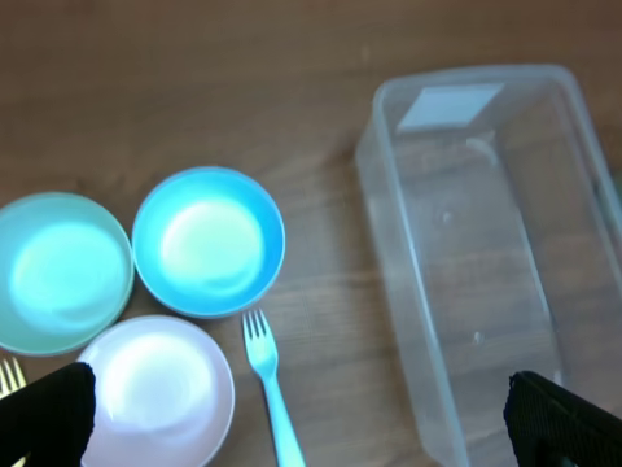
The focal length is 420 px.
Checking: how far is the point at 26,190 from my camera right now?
36.0 cm
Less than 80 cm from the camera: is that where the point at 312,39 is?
yes
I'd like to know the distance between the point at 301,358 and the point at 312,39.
32.4 cm
